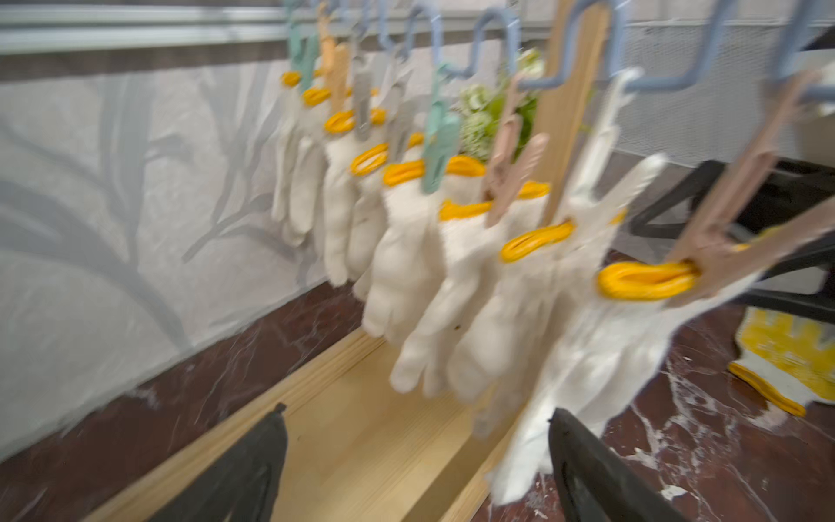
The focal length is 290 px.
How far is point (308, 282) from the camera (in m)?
0.597
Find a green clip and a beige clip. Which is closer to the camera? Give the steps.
Green clip: at (442, 136), depth ≈ 19.0 cm
Beige clip: at (723, 262), depth ≈ 11.3 cm
Compare the depths: 11.3 < 19.0
Closer: beige clip
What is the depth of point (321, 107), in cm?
26.8
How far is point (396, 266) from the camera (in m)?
0.234
